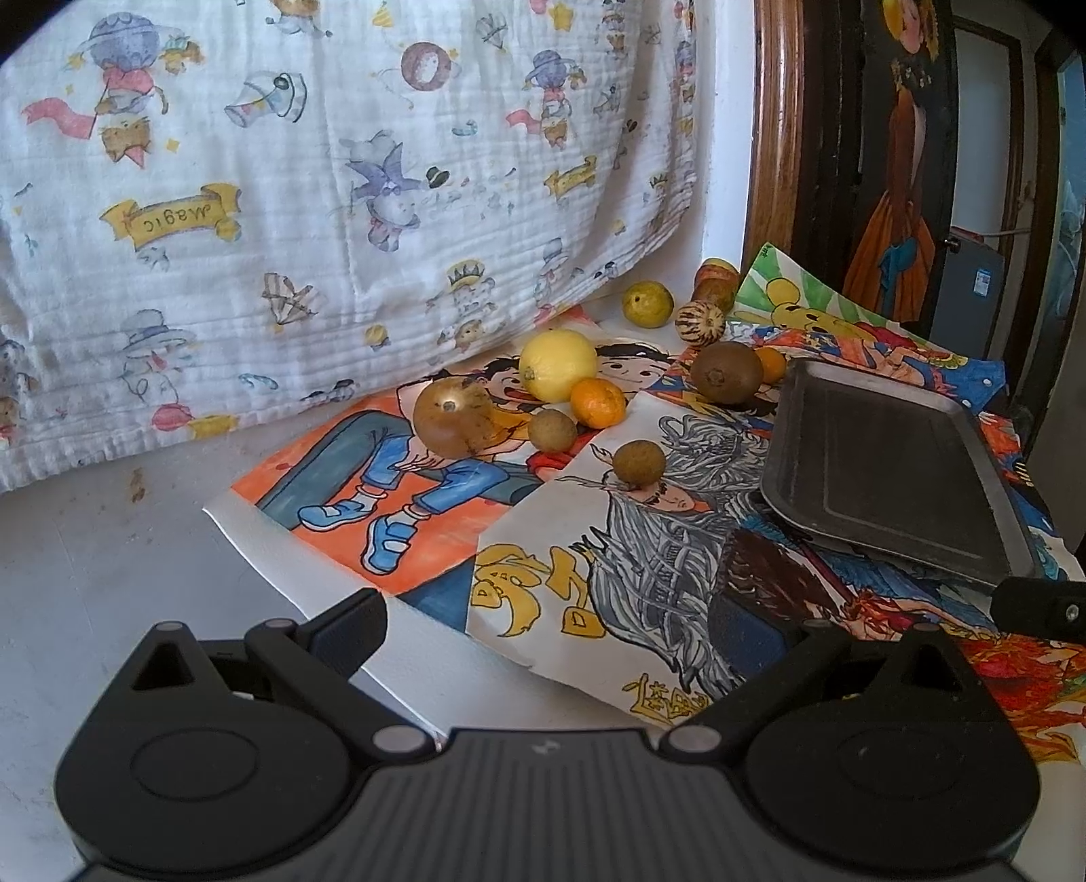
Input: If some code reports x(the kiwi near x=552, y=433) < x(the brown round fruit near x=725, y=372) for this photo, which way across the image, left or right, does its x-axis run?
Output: right
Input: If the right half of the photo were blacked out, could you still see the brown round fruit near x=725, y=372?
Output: no
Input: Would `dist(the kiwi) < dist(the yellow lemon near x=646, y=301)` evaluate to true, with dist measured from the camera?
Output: yes
